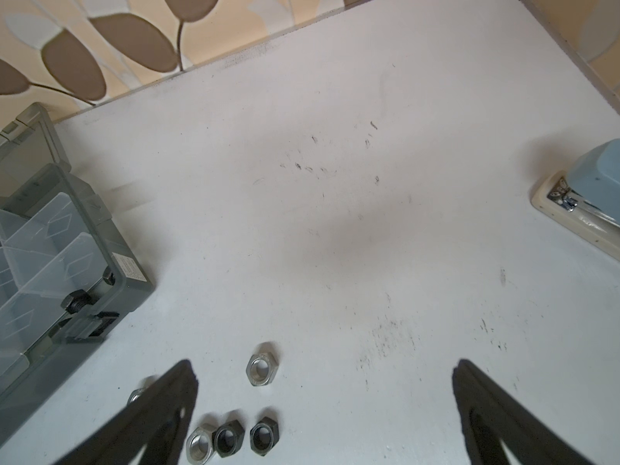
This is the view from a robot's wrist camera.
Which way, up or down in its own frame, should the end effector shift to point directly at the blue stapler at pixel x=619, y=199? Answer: up
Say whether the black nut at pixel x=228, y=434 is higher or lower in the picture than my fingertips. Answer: lower
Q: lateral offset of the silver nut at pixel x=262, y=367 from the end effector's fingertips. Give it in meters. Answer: 0.056 to the left
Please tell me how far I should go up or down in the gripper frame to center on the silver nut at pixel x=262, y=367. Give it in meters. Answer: 0.125 down
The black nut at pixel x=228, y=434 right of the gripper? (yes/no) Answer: no
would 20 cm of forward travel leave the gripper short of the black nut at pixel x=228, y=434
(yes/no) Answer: no
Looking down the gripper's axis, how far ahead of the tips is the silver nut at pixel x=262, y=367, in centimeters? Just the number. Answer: 9.8
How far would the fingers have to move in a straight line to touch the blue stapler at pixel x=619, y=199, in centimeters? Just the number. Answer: 23.6
